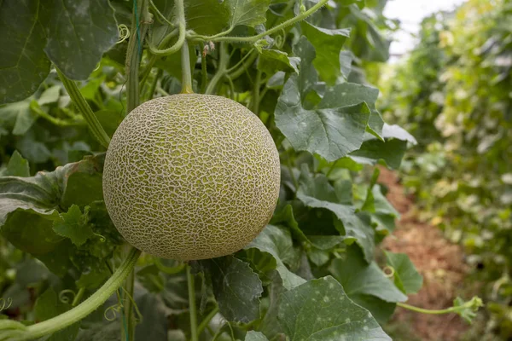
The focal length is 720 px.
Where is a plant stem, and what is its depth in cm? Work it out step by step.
Location: (84, 109)
Opposite edges: (55, 67), (107, 147)
Size in pixels = sqrt((107 - 55)^2 + (147 - 67)^2) = 95 px
Physical size ≈ 8.9 cm
Depth = focal length * physical size / size in pixels = 720 * 8.9 / 95 = 67.5 cm
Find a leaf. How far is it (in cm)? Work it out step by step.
Location: (320, 124)
Opposite edges: (276, 109), (362, 140)
Size in pixels = sqrt((362 - 276)^2 + (140 - 109)^2) = 91 px
Physical size ≈ 8.7 cm
Depth = focal length * physical size / size in pixels = 720 * 8.7 / 91 = 68.8 cm
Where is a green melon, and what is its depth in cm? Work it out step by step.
Location: (190, 177)
Opposite edges: (103, 189), (279, 164)
Size in pixels = sqrt((279 - 103)^2 + (189 - 164)^2) = 178 px
Physical size ≈ 14.5 cm
Depth = focal length * physical size / size in pixels = 720 * 14.5 / 178 = 58.7 cm
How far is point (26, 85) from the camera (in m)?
0.58
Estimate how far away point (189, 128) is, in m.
0.58
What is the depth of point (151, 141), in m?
0.58
